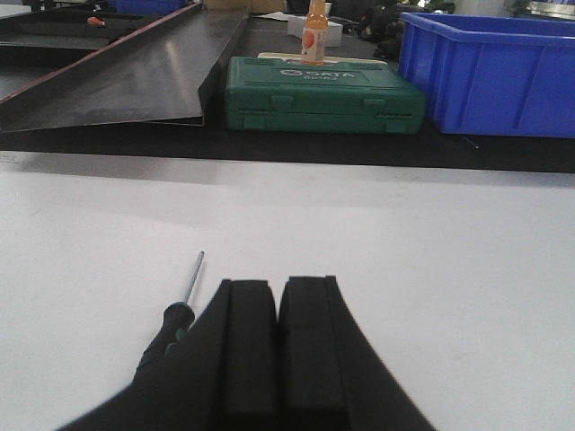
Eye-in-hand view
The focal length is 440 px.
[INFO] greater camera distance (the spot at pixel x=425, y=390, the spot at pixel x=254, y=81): The spot at pixel x=254, y=81
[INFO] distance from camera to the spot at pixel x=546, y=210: 0.64 meters
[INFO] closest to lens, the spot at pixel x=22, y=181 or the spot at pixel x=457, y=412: The spot at pixel x=457, y=412
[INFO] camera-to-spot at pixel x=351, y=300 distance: 0.44 meters
